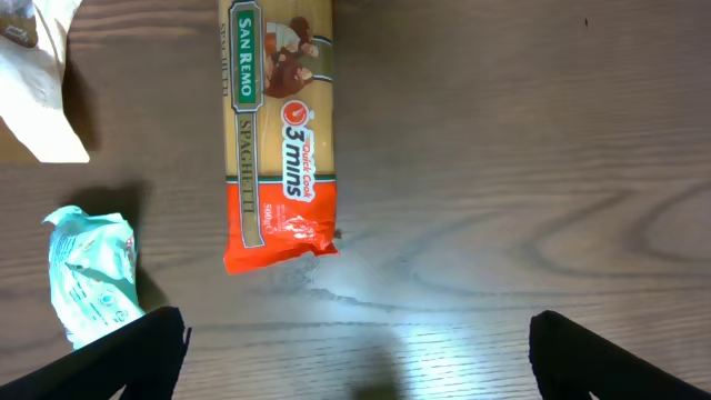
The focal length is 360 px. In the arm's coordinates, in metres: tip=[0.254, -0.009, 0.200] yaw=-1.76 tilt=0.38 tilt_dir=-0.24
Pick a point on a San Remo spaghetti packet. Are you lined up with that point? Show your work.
San Remo spaghetti packet: at (274, 31)
Where the gripper would land: (351, 221)
Error right in the image ≈ -0.057 m
Error up in the image ≈ 0.143 m
Image right, in the arm's axes = (cos(yaw), sin(yaw)) = (cos(-1.76), sin(-1.76)) = (-0.188, -0.982)
Image up, in the arm's axes = (-sin(yaw), cos(yaw)) = (0.982, -0.188)
Move = error right × image right + error up × image up = -0.057 × (-0.188, -0.982) + 0.143 × (0.982, -0.188) = (0.151, 0.029) m
Goal = tip + move = (0.254, -0.009) + (0.151, 0.029) = (0.405, 0.020) m
Length of the move = √(0.151² + 0.029²) = 0.154 m
Lined up (within 0.02 m)? 0.154 ≥ 0.02, so no
